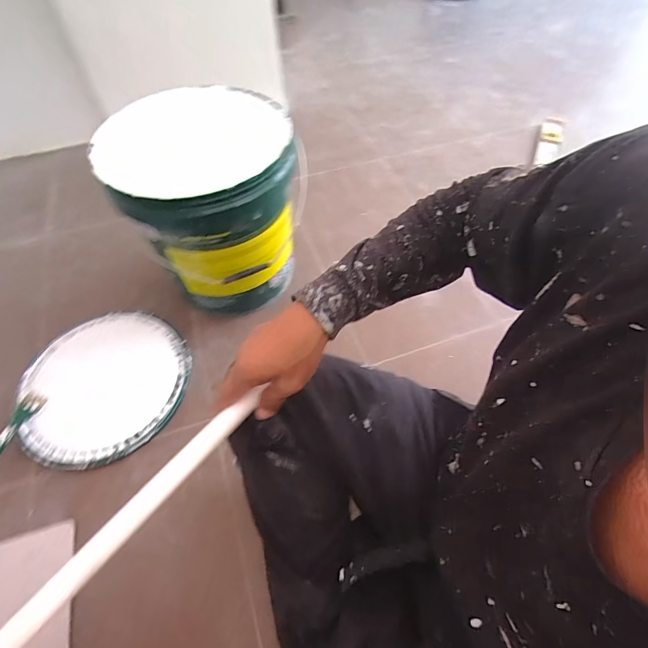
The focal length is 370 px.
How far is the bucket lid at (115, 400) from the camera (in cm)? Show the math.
Endpoints: (17, 389), (186, 389)
Real size ~ 32.6 cm
Apparent size = 186 - 17 = 169 px
Depth = focal length * real size / apparent size = 370 * 32.6 / 169 = 71.4 cm
